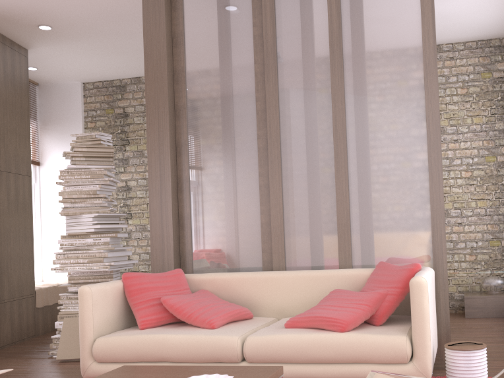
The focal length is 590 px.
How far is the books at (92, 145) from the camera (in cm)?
562.8
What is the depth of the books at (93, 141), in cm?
563.6
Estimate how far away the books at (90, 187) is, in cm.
560.8
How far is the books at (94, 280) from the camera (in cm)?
554.6
